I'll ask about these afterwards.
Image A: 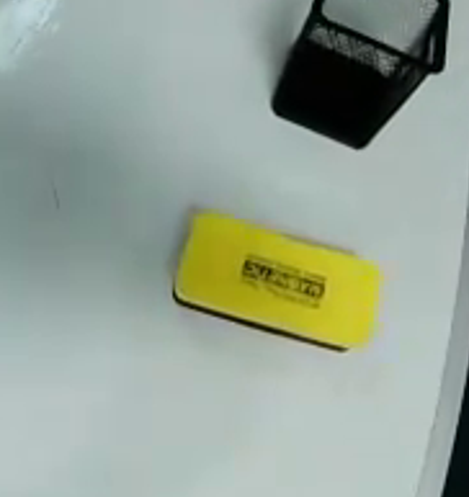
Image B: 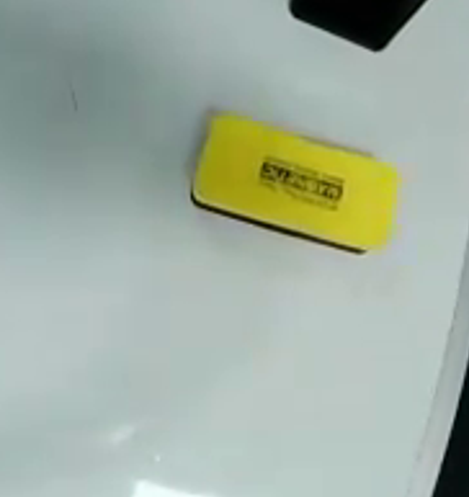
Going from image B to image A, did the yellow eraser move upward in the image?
No.
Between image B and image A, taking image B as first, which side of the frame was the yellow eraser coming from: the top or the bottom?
The top.
